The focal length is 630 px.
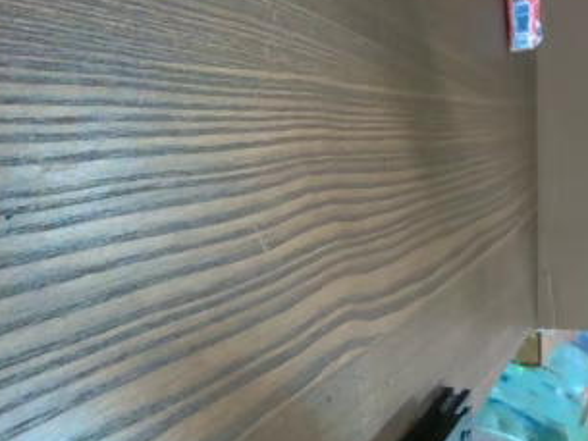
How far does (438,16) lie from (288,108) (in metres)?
0.23

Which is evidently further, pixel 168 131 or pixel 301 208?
pixel 301 208

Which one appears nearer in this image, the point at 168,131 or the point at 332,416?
the point at 168,131

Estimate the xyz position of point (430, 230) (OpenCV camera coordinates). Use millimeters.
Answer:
(96, 8, 450)

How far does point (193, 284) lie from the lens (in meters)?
0.23

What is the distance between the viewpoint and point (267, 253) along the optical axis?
271mm

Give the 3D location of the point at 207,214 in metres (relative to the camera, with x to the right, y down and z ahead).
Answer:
(-0.033, -0.002, 0.236)

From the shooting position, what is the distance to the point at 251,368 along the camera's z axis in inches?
10.21

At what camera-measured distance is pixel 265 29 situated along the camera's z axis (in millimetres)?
273

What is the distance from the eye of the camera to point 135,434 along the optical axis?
0.20 m

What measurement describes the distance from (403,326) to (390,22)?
0.622 feet

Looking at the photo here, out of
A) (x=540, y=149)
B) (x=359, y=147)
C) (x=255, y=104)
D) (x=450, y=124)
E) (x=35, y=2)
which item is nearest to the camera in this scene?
(x=35, y=2)

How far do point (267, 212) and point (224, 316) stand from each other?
52 mm

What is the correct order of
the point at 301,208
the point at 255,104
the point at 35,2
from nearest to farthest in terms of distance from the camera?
the point at 35,2, the point at 255,104, the point at 301,208

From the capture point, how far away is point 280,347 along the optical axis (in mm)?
279

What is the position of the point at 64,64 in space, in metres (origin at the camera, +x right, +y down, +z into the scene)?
(-0.067, -0.045, 0.182)

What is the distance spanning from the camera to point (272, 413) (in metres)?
0.27

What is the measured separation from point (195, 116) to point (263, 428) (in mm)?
135

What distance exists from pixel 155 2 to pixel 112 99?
41mm

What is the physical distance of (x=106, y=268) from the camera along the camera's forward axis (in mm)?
194

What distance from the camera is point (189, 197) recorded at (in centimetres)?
22.9

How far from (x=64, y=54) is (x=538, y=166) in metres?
0.70

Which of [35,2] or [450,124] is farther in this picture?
[450,124]
